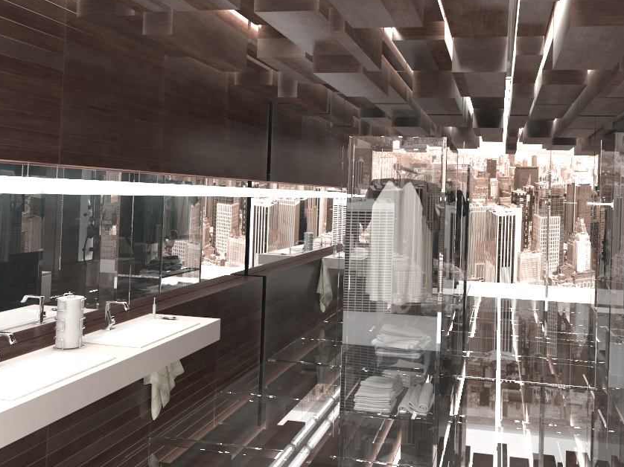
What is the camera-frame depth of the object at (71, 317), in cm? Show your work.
Edge pixels: (70, 292), (67, 349)
Real size across the view ≈ 28.4 cm
Apparent size = √((70 − 67)² + (349 − 292)²) = 57 px
Focal length ≈ 660 px
Depth = focal length × real size / apparent size = 660 × 28.4 / 57 = 328.8 cm
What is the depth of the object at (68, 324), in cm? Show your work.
Edge pixels: (70, 293), (67, 349)
Real size across the view ≈ 28.2 cm
Apparent size = √((70 − 67)² + (349 − 293)²) = 56 px
Depth = focal length × real size / apparent size = 660 × 28.2 / 56 = 332.4 cm
